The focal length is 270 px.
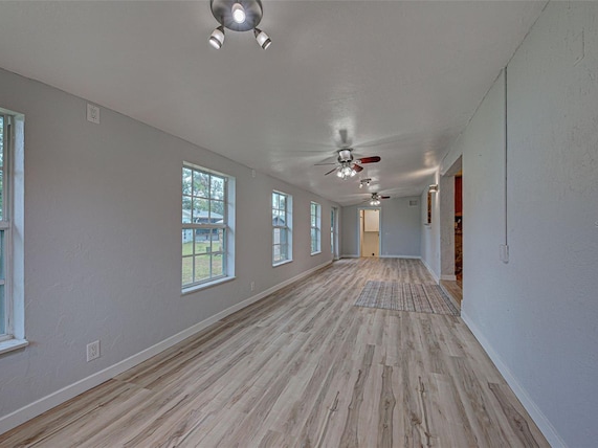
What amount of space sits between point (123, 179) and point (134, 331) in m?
1.38

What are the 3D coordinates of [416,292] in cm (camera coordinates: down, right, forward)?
(128, 219, 498)

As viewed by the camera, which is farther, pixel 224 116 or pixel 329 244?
pixel 329 244

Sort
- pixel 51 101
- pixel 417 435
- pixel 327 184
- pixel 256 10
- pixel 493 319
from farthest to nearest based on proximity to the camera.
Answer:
1. pixel 327 184
2. pixel 493 319
3. pixel 51 101
4. pixel 417 435
5. pixel 256 10

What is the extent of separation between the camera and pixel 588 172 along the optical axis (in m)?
1.13

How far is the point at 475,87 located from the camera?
6.93 ft

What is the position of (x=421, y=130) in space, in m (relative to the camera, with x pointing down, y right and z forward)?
(-1.05, 1.37, 2.98)

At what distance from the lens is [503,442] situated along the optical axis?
1488 millimetres

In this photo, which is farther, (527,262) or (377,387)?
(377,387)

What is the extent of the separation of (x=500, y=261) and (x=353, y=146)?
2.04 metres

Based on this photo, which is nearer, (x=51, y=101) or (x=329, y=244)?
(x=51, y=101)

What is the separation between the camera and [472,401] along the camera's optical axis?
6.07 ft

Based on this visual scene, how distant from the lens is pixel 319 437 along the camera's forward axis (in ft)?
5.11

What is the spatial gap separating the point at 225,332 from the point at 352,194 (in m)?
5.82

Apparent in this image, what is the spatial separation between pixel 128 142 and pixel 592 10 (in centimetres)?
302

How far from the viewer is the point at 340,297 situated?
4.72m

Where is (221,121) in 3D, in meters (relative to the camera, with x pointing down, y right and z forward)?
(-0.98, -0.75, 2.55)

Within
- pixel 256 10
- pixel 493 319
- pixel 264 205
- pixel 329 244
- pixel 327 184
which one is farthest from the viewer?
pixel 329 244

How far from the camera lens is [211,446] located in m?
1.50

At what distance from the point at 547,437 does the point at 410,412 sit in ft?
2.28

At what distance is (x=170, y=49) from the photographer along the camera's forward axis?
1.53 m

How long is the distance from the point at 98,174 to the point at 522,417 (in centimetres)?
345

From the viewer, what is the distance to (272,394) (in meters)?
1.97
